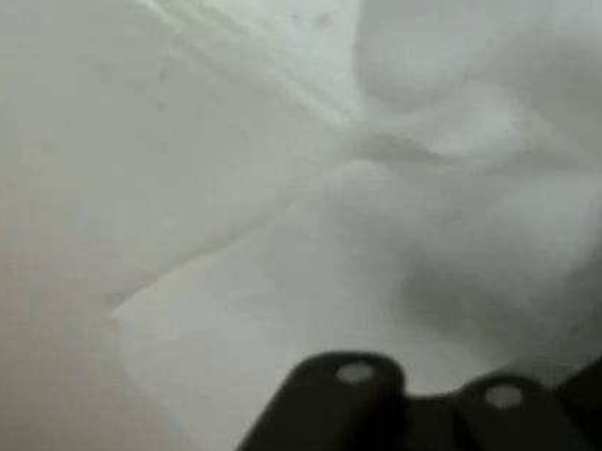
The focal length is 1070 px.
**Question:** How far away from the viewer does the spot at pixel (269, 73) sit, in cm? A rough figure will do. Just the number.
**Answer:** 15

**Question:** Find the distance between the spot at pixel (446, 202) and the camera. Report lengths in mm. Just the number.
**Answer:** 149

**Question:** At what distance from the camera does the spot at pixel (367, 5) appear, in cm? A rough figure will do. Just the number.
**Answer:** 14

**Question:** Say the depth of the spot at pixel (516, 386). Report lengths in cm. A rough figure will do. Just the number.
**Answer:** 12

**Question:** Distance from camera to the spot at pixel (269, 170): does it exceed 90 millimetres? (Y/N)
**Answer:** Y.

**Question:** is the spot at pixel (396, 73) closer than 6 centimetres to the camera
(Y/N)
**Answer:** N.

